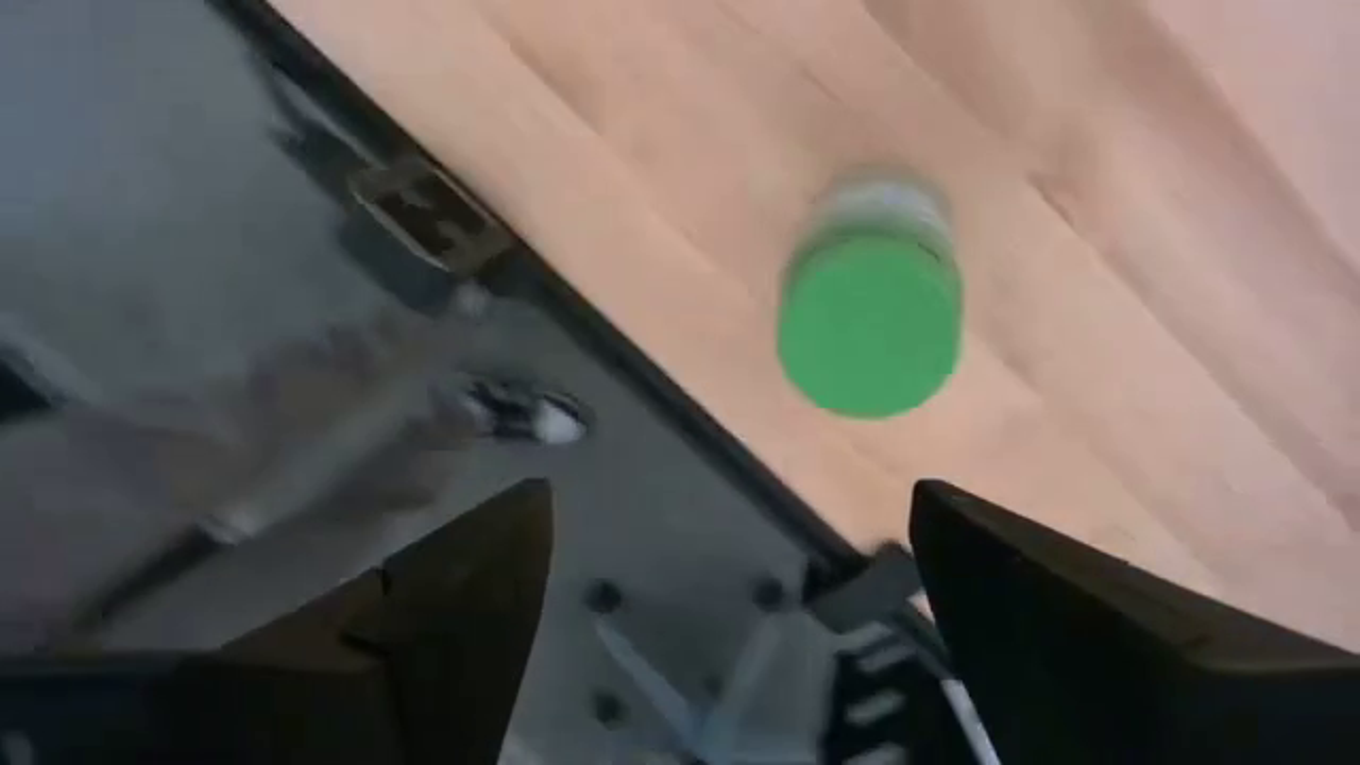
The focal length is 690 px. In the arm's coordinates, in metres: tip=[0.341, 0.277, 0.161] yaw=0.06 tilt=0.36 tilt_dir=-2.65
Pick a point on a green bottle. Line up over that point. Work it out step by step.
Green bottle: pixel (872, 319)
Where the gripper would land: (809, 333)
Offset right in the image ~ 0.013 m
Offset up in the image ~ 0.005 m
Image right, in the arm's axes = (cos(yaw), sin(yaw)) = (cos(0.06), sin(0.06)) = (0.998, 0.060)
Image up, in the arm's axes = (-sin(yaw), cos(yaw)) = (-0.060, 0.998)
Move = offset right * image right + offset up * image up = 0.013 * (0.998, 0.060) + 0.005 * (-0.060, 0.998) = (0.013, 0.006) m
Target = tip + move = (0.341, 0.277) + (0.013, 0.006) = (0.354, 0.283) m
Distance to move = sqrt(0.013**2 + 0.006**2) = 0.014 m
Lined up before the move (within 0.02 m)? 0.014 < 0.02, so yes
